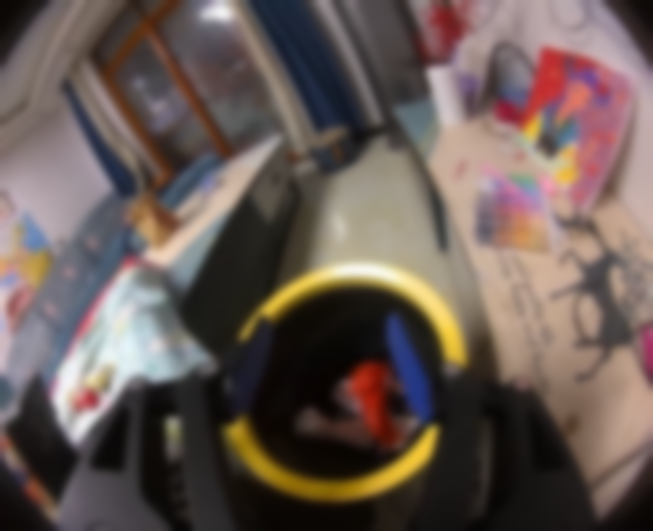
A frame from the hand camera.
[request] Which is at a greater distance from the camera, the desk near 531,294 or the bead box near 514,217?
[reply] bead box
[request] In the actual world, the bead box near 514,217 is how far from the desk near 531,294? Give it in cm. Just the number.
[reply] 13.2
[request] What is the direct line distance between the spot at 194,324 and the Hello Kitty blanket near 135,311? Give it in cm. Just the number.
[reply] 27.9
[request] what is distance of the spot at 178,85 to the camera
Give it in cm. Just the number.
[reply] 165.3
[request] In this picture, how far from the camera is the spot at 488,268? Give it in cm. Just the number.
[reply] 31.0
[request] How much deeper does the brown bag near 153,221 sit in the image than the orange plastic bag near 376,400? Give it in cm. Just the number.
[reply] 63.8
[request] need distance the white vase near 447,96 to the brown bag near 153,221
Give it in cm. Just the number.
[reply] 126.9
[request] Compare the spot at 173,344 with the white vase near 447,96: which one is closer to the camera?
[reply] spot at 173,344
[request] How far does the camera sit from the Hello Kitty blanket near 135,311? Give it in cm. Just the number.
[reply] 37.2
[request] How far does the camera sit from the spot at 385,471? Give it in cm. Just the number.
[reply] 14.6
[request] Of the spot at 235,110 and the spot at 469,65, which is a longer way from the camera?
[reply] spot at 235,110
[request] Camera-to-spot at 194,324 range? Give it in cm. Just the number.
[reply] 63.6
